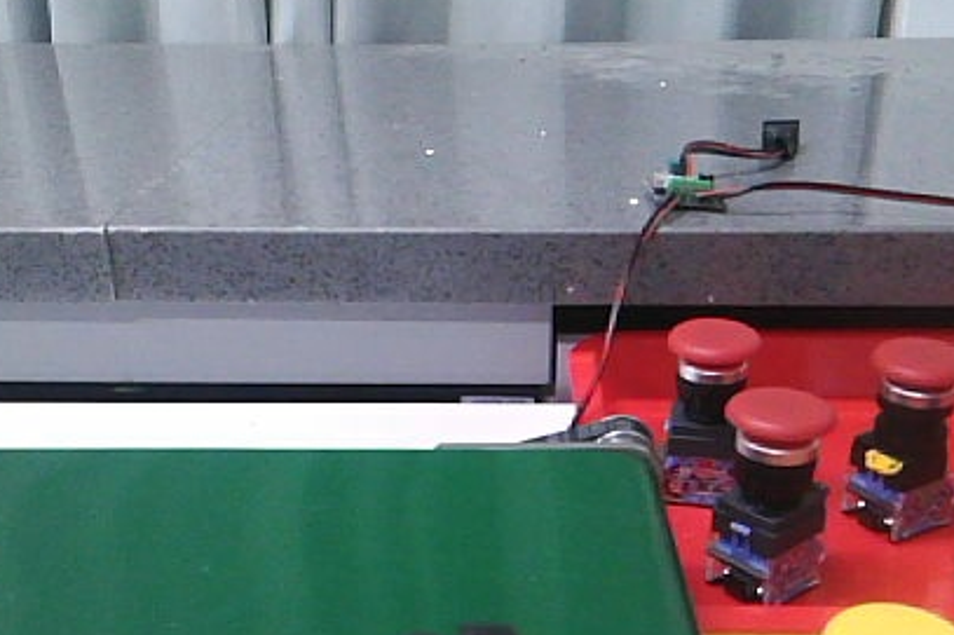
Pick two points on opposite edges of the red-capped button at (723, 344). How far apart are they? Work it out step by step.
Actual size ~ 3.6 cm
Edges: (669, 344), (760, 344)
Size in pixels = 760 - 669 = 91 px
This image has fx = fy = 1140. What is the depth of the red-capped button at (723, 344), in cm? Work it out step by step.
Depth = focal length * actual size / size in pixels = 1140 * 3.6 / 91 = 45.1 cm
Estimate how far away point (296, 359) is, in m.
0.604
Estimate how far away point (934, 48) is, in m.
1.017
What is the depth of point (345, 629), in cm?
31.4
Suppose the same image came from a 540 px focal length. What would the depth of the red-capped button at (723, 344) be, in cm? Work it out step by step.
Depth = focal length * actual size / size in pixels = 540 * 3.6 / 91 = 21.4 cm
